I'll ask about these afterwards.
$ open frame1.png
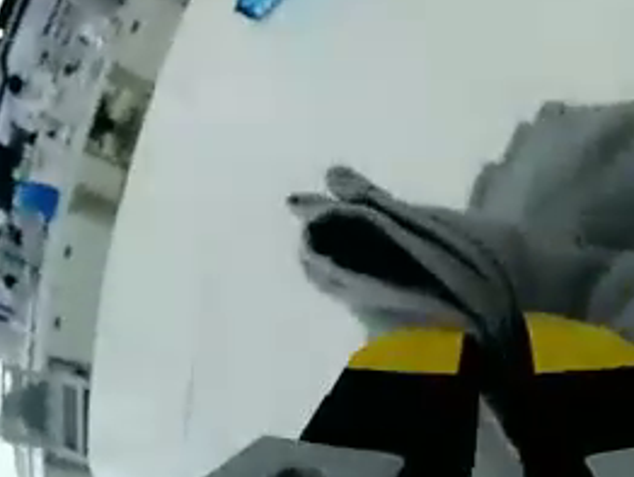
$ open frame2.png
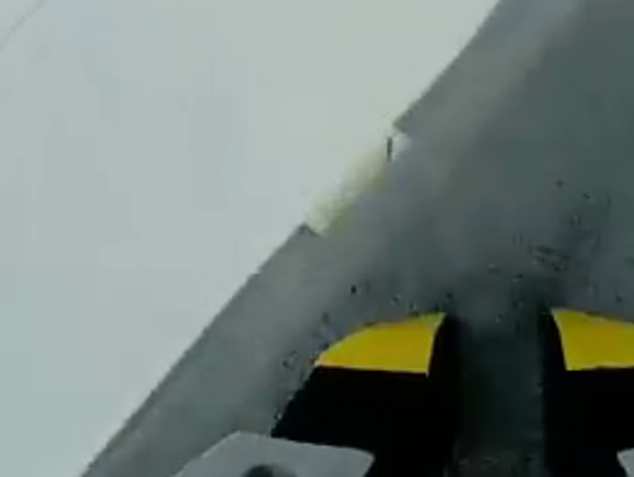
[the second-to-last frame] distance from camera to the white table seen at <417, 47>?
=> Roughly 0.321 m.
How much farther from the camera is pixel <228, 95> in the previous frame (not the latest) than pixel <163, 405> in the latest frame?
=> 0.449 m.
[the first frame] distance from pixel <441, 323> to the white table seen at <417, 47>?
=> Roughly 0.260 m.
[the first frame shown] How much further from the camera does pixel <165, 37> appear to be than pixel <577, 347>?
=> Roughly 2.441 m.
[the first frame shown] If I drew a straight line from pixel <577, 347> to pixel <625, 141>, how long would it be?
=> Roughly 0.130 m.
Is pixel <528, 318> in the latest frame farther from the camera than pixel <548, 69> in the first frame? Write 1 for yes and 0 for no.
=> 0
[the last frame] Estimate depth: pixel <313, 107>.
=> Roughly 0.188 m.
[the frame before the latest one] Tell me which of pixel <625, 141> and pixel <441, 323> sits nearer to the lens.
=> Pixel <441, 323>.
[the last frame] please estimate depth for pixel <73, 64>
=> Roughly 0.276 m.
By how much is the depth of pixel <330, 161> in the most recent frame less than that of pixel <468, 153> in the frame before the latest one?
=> 0.091 m.
